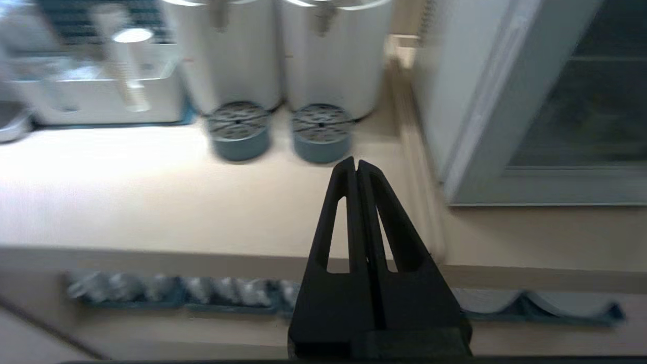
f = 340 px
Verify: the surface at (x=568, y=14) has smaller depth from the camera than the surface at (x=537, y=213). Yes
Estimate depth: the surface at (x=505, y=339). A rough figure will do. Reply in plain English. Approximately 91 cm.
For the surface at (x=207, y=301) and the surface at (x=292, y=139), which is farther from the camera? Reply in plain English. The farther one is the surface at (x=207, y=301).
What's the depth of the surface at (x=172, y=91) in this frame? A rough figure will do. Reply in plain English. It's roughly 68 cm from the lens.
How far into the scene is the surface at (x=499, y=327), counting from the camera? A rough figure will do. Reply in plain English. The camera is 93 cm from the surface at (x=499, y=327).
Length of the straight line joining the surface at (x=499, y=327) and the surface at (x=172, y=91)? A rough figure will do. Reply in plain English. Roughly 101 cm in a straight line.
